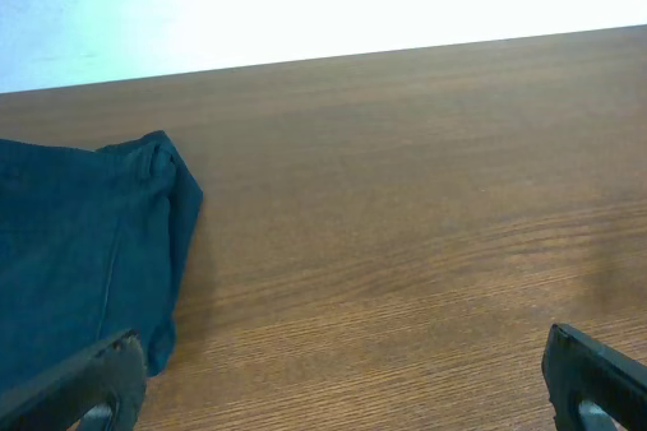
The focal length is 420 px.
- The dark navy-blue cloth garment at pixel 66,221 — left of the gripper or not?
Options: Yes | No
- Yes
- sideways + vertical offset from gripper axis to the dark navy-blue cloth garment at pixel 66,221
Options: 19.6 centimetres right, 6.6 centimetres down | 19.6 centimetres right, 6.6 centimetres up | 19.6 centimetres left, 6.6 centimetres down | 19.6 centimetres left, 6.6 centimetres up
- 19.6 centimetres left, 6.6 centimetres down
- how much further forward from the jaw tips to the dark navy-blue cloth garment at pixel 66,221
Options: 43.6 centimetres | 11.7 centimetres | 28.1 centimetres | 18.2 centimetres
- 18.2 centimetres
